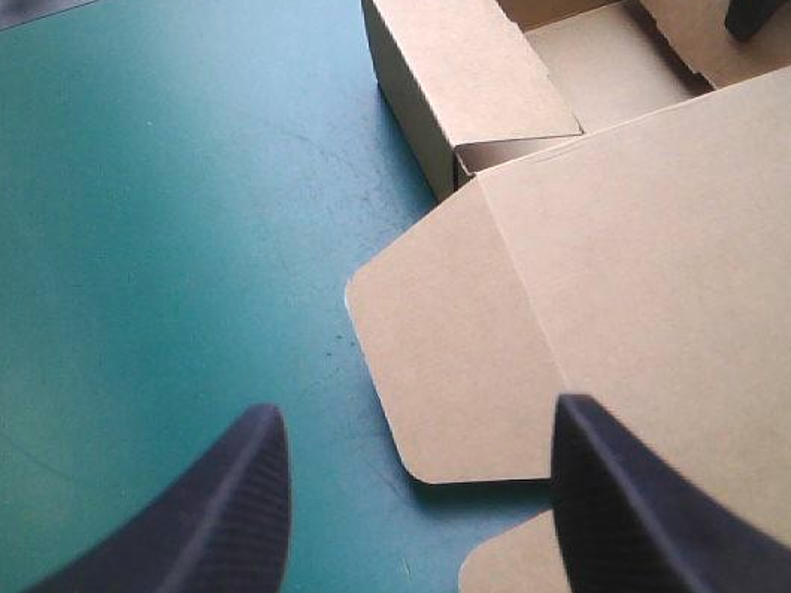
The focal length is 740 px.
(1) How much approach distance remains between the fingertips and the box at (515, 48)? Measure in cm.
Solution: Only counting the approach direction, the box at (515, 48) is forward of the fingertip plane by 43.5 centimeters.
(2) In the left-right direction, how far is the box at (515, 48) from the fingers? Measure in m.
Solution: The lateral shift required before the jaws line up with the box at (515, 48) is 0.075 meters to the right.
